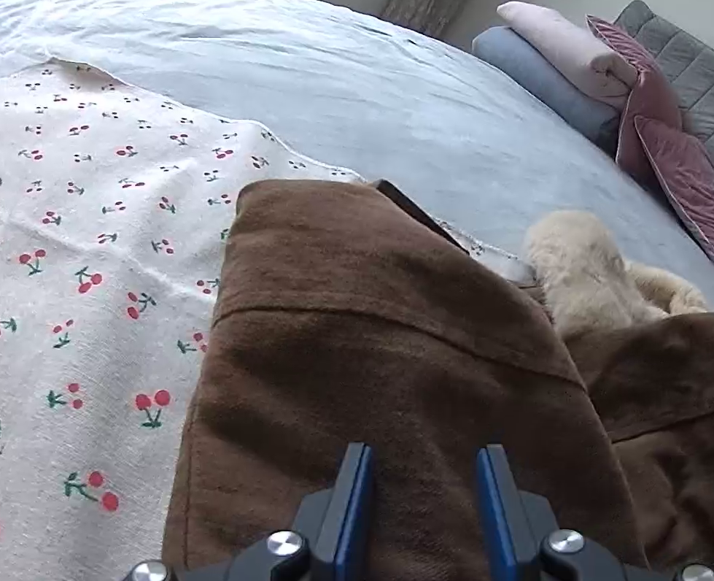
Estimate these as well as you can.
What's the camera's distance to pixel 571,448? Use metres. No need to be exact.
0.12m
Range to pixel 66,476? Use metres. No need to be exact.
0.11m
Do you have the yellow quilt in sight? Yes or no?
no
